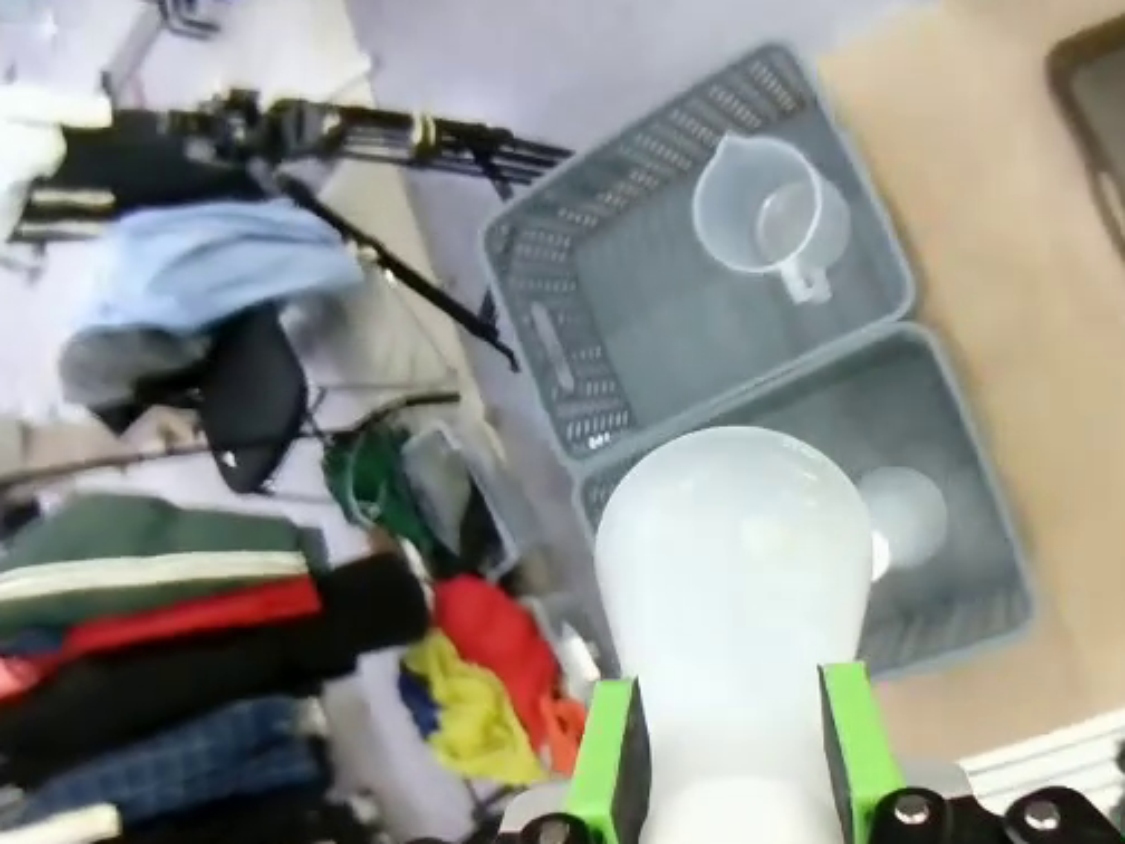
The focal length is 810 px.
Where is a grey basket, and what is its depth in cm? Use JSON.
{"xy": [635, 329], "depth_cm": 73.1}
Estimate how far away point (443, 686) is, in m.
1.784
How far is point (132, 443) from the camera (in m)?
2.071
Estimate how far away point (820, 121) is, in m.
0.618
